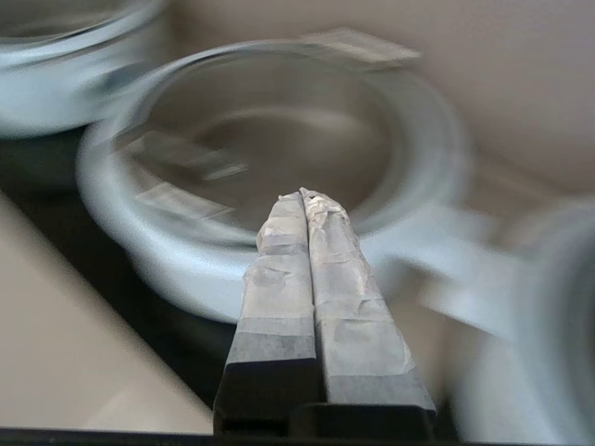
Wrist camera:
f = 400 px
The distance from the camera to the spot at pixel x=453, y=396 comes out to 33.9 centimetres.
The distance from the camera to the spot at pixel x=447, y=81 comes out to 47.8 centimetres.
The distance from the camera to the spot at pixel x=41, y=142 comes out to 53.9 centimetres.
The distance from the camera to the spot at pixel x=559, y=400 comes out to 24.7 centimetres.
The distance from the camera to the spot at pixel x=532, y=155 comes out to 46.6 centimetres.
